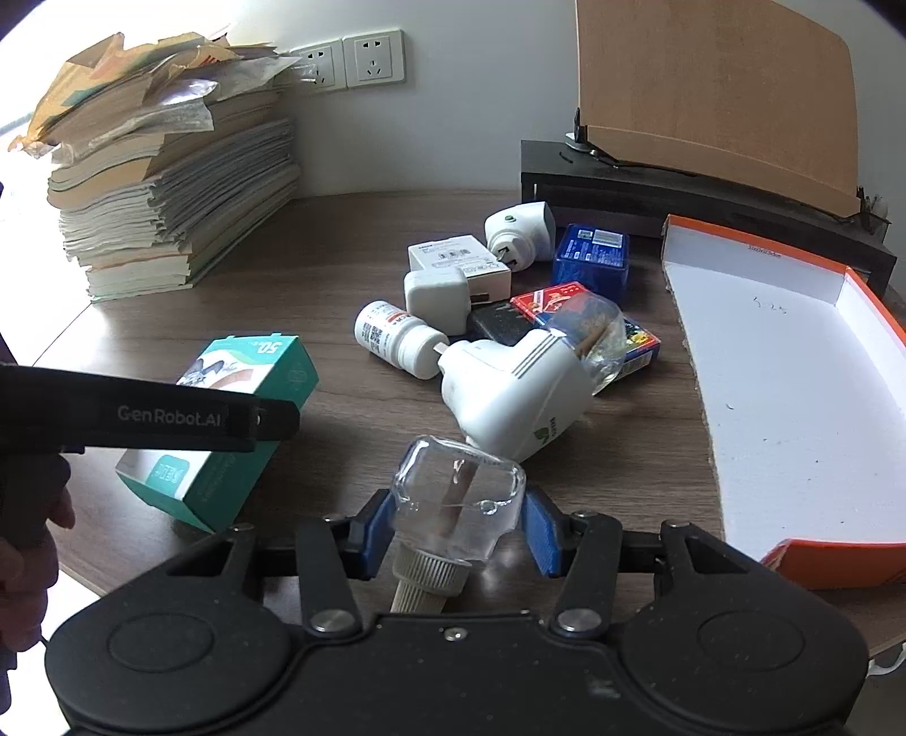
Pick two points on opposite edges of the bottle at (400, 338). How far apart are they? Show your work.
Physical size ≈ 3.1 cm
Opposite edges: (388, 361), (413, 316)
Apparent size = √((413 − 388)² + (361 − 316)²) = 51 px
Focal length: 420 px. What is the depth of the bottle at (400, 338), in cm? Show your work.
Distance from the camera = focal length × physical size / apparent size = 420 × 3.1 / 51 = 25.5 cm
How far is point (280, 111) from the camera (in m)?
0.49
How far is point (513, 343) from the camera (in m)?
0.24
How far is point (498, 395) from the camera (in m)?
0.18
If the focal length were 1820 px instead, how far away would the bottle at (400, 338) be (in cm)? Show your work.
Distance from the camera = focal length × physical size / apparent size = 1820 × 3.1 / 51 = 110.6 cm
